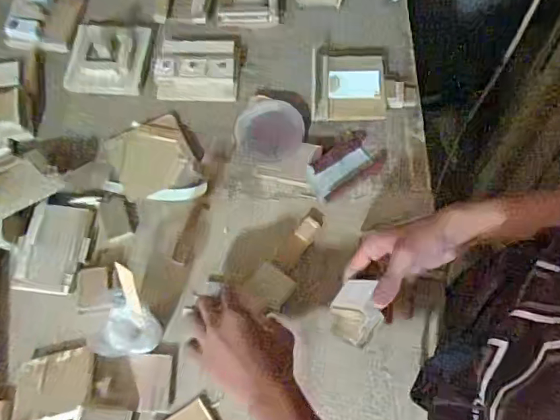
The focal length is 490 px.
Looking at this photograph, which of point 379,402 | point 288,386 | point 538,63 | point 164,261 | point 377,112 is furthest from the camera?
point 538,63

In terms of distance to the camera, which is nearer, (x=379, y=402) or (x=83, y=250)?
(x=379, y=402)

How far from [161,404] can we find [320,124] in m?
0.43

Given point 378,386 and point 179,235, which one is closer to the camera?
point 378,386

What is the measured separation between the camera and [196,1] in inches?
31.07

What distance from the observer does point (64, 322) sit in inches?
24.57

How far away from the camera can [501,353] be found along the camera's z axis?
300 millimetres

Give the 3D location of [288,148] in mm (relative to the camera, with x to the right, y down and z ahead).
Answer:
(12, -88, 710)

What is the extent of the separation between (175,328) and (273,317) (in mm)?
124

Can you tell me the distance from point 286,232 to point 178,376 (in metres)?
0.23

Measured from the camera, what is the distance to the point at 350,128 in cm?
71.9

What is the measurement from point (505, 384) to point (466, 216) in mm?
238

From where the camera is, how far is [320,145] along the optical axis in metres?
0.71

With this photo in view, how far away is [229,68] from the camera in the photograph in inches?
29.20

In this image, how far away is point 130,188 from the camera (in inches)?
39.24

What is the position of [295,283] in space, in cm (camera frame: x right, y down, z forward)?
(2.0, 9.3, 62.4)

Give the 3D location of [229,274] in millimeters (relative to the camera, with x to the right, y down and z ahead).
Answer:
(-67, 85, 653)

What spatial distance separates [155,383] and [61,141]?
387mm

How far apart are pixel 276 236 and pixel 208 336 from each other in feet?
0.62

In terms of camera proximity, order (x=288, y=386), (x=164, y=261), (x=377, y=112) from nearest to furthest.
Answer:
(x=288, y=386) → (x=164, y=261) → (x=377, y=112)

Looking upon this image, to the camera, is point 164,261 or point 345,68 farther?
point 345,68

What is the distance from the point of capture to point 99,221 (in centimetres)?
68.3

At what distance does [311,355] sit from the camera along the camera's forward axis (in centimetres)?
61.3
